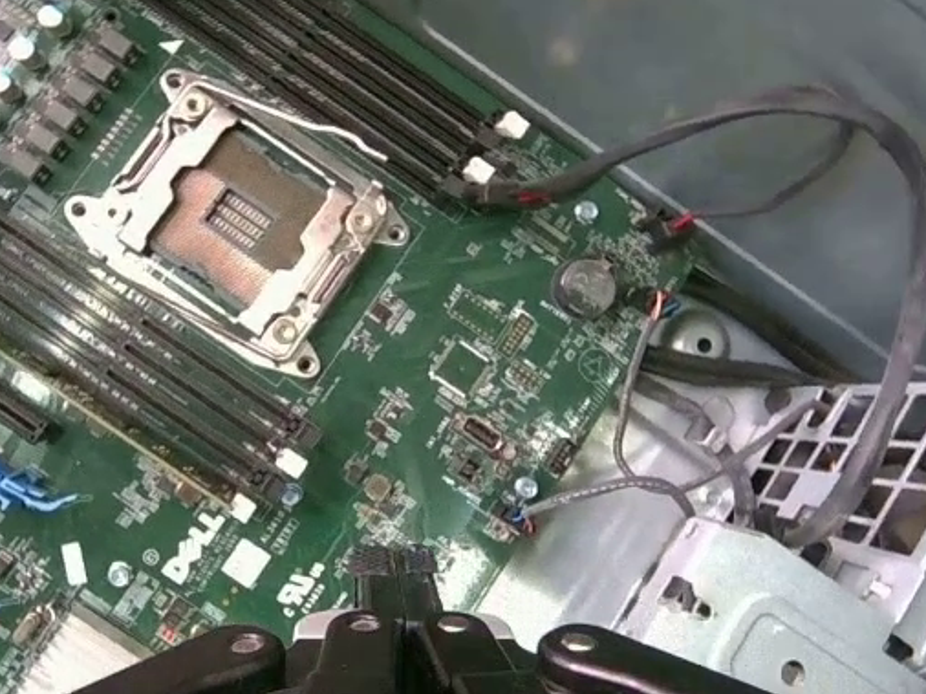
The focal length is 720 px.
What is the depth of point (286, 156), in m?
0.252
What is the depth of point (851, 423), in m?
0.245
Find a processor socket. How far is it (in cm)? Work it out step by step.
Position in the image: (240, 222)
Edge pixels: (143, 142), (346, 280)
Size in the image = sqrt((346 - 143)^2 + (280 - 142)^2) = 245 px
Physical size ≈ 8.4 cm
Distance = focal length * physical size / size in the image = 720 * 8.4 / 245 = 24.7 cm
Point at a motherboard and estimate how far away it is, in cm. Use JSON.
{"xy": [154, 328], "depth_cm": 24.2}
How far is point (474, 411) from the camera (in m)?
0.253
